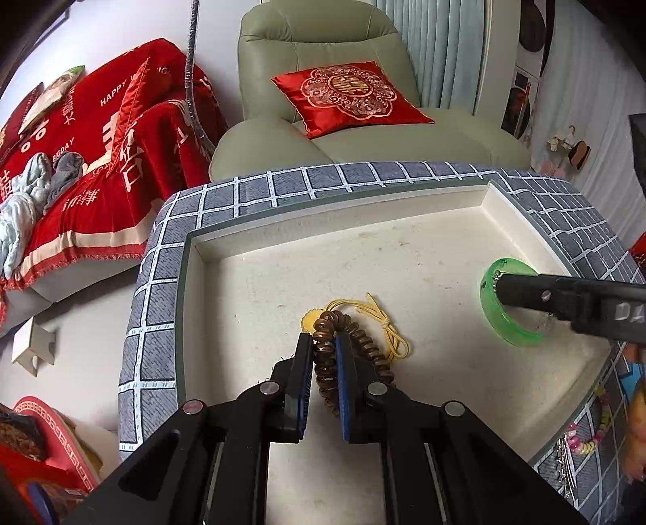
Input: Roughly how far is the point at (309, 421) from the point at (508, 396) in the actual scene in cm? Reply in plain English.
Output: Around 12.4 centimetres.
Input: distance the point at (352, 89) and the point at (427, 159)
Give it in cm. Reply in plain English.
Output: roughly 36.6 centimetres
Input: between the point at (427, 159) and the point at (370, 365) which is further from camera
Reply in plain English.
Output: The point at (427, 159) lies farther out.
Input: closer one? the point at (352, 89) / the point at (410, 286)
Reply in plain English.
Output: The point at (410, 286) is in front.
